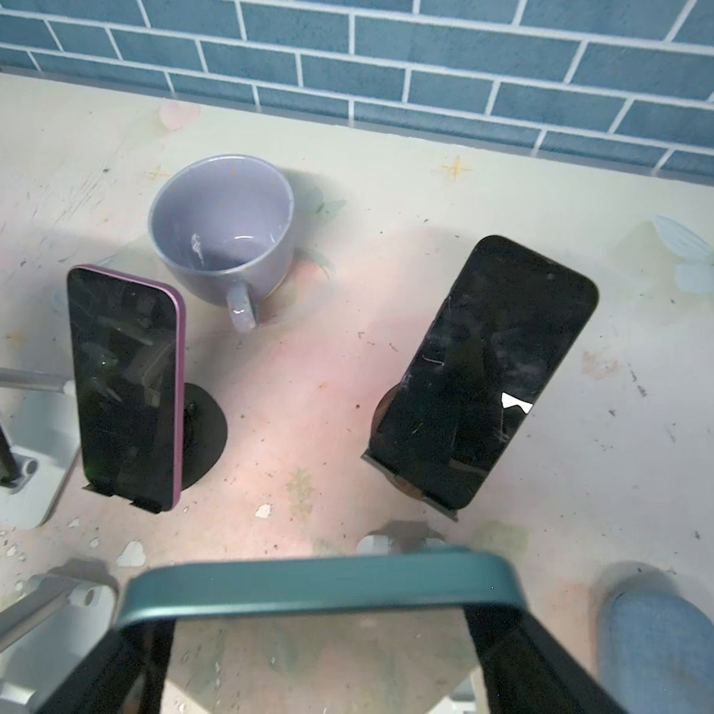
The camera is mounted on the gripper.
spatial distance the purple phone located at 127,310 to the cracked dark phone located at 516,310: 221mm
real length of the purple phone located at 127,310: 144mm
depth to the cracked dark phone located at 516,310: 231mm
